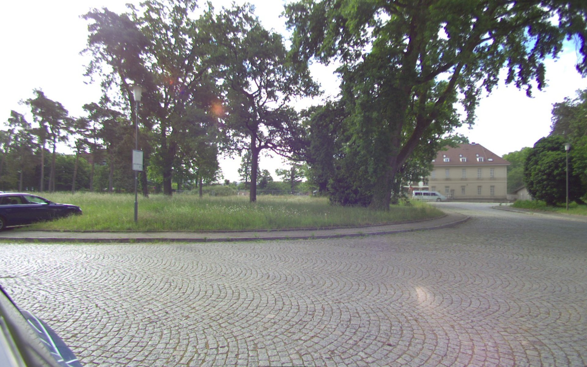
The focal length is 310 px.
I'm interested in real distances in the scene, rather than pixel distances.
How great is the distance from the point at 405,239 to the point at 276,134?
18.4 meters

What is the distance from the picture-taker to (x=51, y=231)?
11.2 m

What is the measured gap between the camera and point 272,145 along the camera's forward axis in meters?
28.9

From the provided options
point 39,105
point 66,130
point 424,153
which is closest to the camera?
point 424,153

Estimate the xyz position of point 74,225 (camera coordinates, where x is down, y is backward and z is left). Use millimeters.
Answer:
(1595, -11706, 8246)

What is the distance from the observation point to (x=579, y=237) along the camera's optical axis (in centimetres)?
1026

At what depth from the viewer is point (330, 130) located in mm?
20137

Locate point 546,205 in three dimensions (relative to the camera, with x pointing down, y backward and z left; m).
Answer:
(2.16, -29.96, -25.31)

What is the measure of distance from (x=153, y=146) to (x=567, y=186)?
137ft

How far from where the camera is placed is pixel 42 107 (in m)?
57.1

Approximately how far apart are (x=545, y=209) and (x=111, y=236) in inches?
1317

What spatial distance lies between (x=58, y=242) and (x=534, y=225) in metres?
19.9

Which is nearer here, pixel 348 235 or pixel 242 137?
pixel 348 235

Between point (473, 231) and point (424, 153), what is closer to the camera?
point (473, 231)

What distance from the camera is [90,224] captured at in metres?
11.6

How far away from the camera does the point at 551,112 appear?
64.6 m

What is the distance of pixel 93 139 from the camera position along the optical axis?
62.7 meters

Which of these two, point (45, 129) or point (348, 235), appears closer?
point (348, 235)

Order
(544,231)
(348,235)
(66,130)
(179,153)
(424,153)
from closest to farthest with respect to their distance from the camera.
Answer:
(348,235)
(544,231)
(424,153)
(179,153)
(66,130)

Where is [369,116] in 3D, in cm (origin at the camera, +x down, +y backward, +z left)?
(-259, -1233, -327)

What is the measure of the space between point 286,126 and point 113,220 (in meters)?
15.9

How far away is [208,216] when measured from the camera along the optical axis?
1221 centimetres

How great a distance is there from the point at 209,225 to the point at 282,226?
9.32 ft
